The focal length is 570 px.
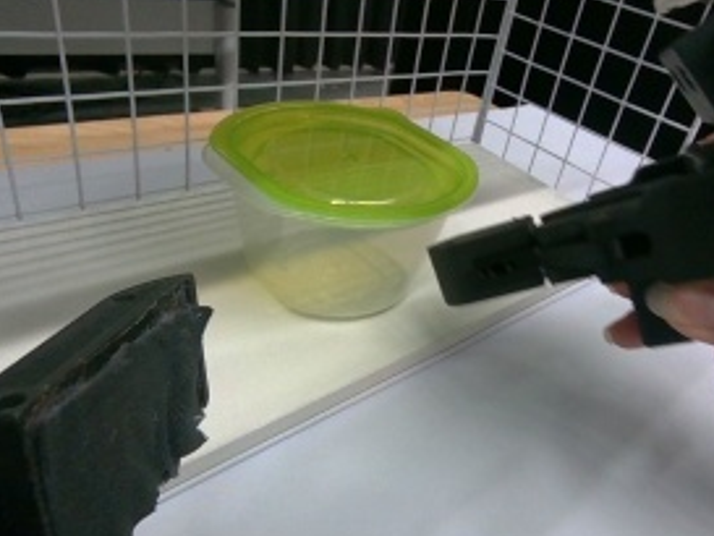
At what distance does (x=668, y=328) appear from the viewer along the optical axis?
171 millimetres

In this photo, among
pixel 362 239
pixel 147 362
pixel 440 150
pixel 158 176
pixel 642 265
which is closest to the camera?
pixel 147 362

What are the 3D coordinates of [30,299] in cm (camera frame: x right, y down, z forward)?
(-12.2, 1.2, 22.7)

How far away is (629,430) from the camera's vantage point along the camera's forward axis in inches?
9.18

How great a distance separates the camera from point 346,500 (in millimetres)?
190

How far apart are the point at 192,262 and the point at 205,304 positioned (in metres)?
0.030

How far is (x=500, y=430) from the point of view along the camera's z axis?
0.224m

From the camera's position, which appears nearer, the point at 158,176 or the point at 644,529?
the point at 644,529

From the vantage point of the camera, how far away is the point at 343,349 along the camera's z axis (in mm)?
230

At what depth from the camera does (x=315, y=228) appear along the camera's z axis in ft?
0.678

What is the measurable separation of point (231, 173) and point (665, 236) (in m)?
0.146

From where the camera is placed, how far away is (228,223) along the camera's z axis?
290 mm

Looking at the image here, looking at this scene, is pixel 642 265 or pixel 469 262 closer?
pixel 642 265

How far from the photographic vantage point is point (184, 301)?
88mm

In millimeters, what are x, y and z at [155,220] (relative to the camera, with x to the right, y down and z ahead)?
(-95, -22, 283)

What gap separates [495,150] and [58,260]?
32.2 centimetres

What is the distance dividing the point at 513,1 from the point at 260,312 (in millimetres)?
330

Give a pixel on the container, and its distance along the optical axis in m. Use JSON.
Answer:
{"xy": [343, 202], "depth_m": 0.198}
